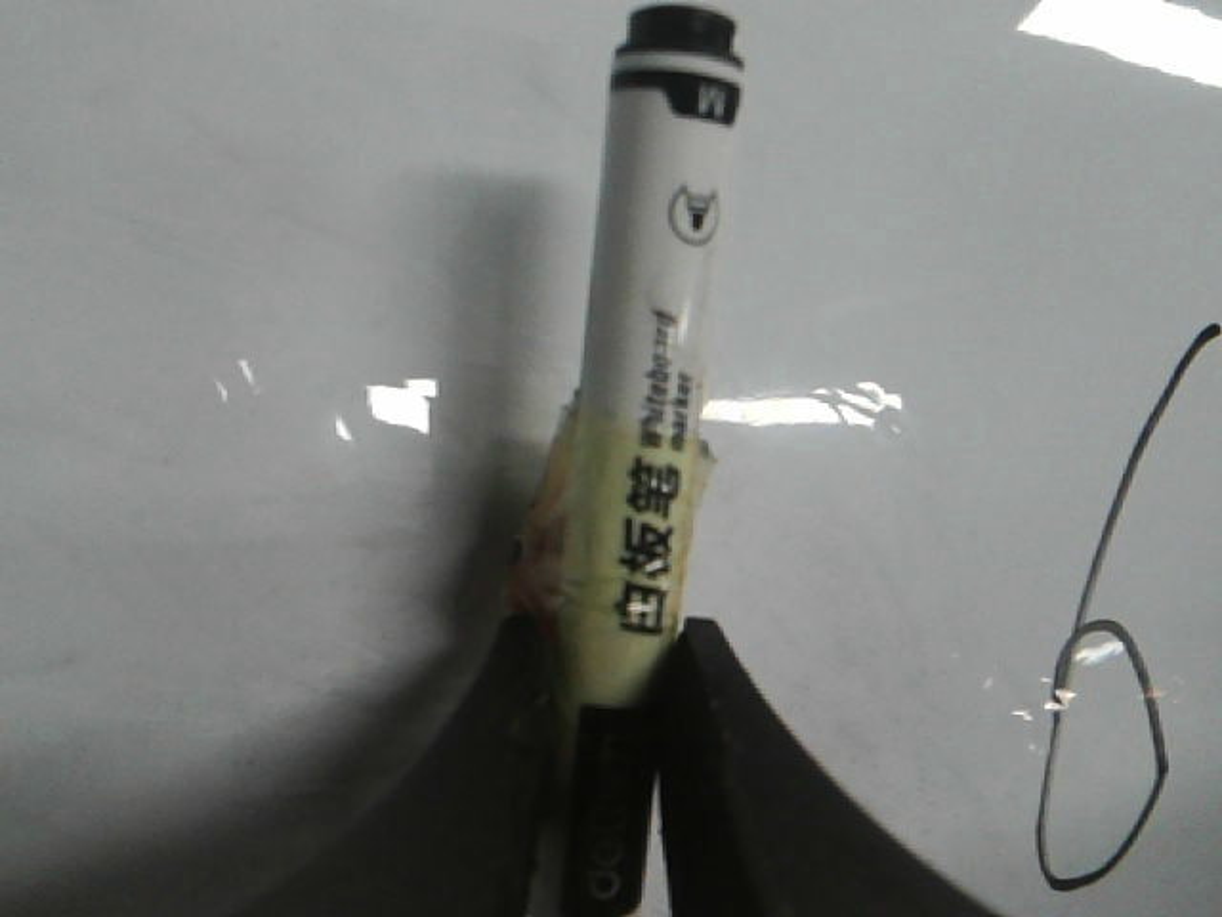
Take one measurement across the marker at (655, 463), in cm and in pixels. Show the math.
Physical size ~ 1.4 cm
Opposite edges: (572, 455), (703, 468)
Size in the image = sqrt((703 - 572)**2 + (468 - 455)**2) = 132 px
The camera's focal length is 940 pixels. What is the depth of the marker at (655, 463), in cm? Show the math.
Depth = focal length * physical size / size in the image = 940 * 1.4 / 132 = 10.0 cm
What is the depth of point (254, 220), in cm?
12.2
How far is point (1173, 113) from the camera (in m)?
0.189
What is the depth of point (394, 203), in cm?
12.9
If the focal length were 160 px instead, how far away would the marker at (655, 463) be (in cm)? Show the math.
Depth = focal length * physical size / size in the image = 160 * 1.4 / 132 = 1.7 cm
